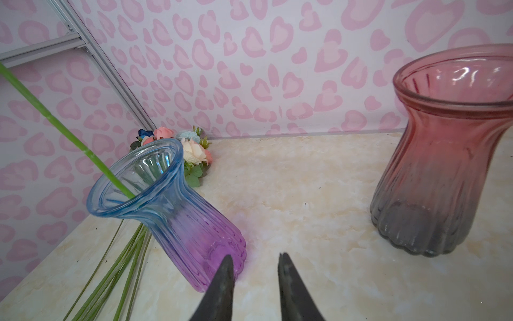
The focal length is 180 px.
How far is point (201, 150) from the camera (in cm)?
46.5
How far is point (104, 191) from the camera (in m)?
0.183
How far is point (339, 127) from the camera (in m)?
0.492
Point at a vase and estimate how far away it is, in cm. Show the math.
Location: (453, 87)
Edges: (425, 255), (462, 47)
Span in pixels = √((462 - 425)² + (255 - 47)²) = 211 px
True span ≈ 22.2 cm
Depth = focal length × true span / span in pixels = 180 × 22.2 / 211 = 18.9 cm
